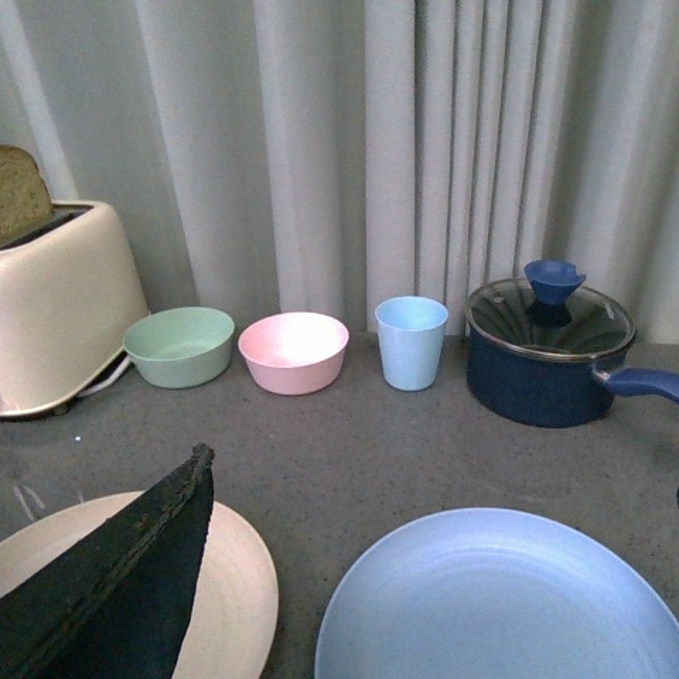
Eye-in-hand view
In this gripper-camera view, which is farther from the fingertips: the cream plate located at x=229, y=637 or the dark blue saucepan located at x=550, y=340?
The dark blue saucepan.
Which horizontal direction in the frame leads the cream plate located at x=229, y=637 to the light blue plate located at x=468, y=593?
Right.
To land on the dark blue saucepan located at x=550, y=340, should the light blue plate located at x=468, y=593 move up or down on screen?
Up.
